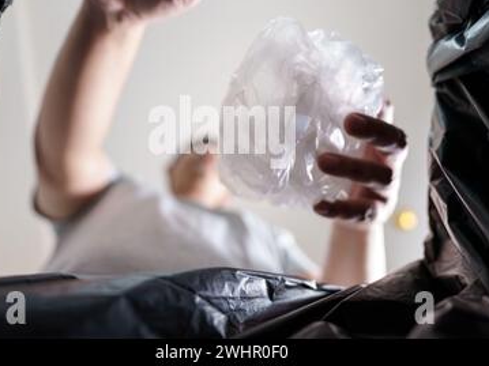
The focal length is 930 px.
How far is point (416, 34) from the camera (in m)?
1.736
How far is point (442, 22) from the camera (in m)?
1.087
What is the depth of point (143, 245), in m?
1.493
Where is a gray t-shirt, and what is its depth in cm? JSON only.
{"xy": [168, 237], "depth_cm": 151.9}
